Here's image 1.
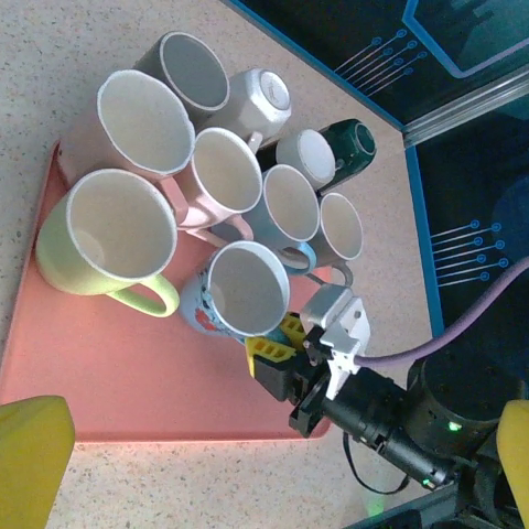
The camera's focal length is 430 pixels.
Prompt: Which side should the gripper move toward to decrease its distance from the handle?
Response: left

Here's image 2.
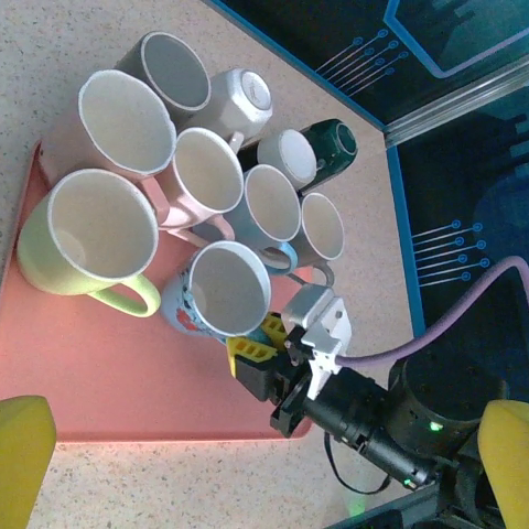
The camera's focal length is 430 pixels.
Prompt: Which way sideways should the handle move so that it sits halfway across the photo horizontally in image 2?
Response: right

